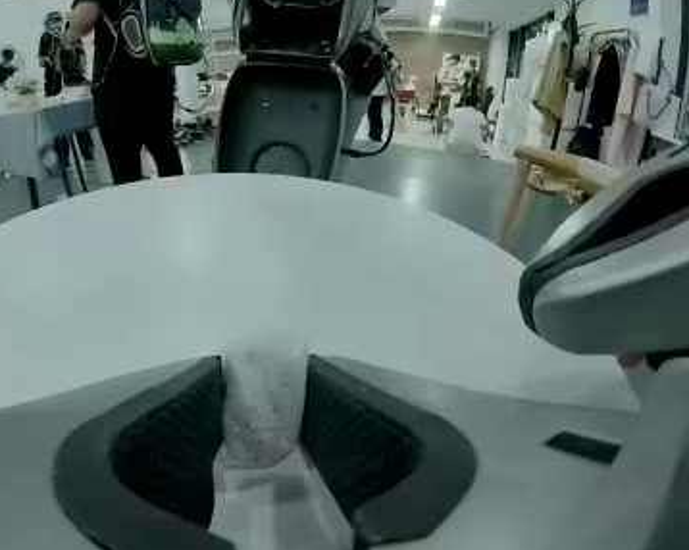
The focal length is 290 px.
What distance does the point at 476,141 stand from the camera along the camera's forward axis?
3.70 meters

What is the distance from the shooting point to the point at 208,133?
3.55 meters

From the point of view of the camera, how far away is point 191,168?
2401 mm

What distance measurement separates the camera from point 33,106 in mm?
693

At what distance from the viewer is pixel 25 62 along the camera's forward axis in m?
1.68

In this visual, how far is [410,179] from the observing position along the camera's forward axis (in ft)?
9.24

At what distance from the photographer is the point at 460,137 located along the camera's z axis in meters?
3.69

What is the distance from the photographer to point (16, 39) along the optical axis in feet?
4.66
